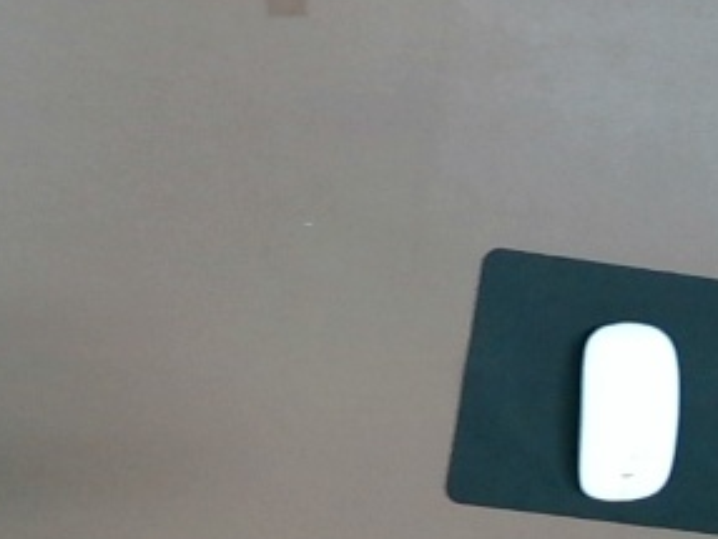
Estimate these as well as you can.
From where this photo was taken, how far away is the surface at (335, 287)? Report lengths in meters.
The depth is 0.588 meters.

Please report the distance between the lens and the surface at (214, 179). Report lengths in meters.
I'd estimate 0.576 meters.

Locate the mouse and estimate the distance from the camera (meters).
(628, 412), 0.589 meters

